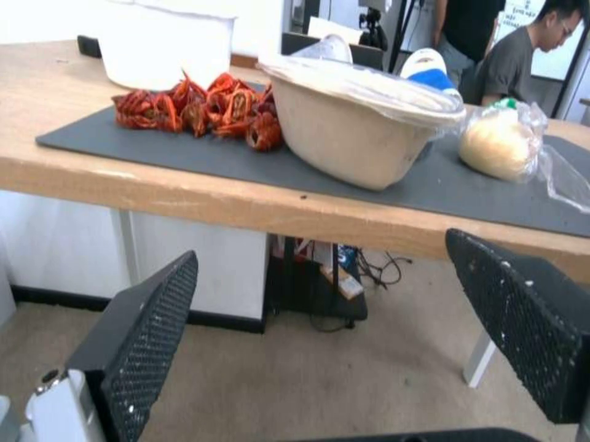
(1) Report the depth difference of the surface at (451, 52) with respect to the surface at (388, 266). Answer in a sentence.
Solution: Relative to the surface at (388, 266), the surface at (451, 52) is further back by 43.5 cm.
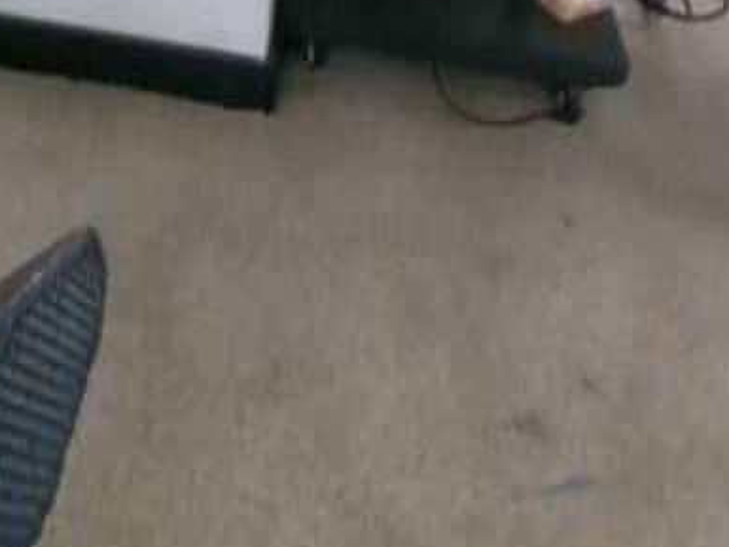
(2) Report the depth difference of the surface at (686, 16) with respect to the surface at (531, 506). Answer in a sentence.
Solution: Relative to the surface at (531, 506), the surface at (686, 16) is further back by 57.8 cm.
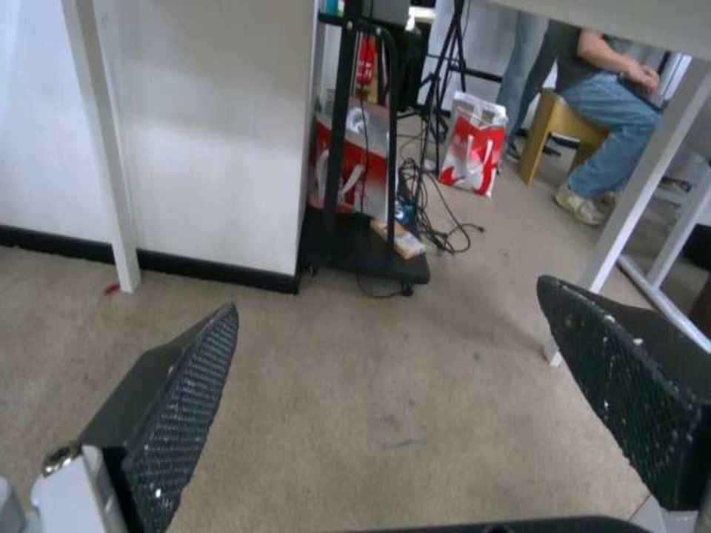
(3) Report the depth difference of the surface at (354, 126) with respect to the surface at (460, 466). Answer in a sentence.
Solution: Relative to the surface at (460, 466), the surface at (354, 126) is further back by 26.8 cm.
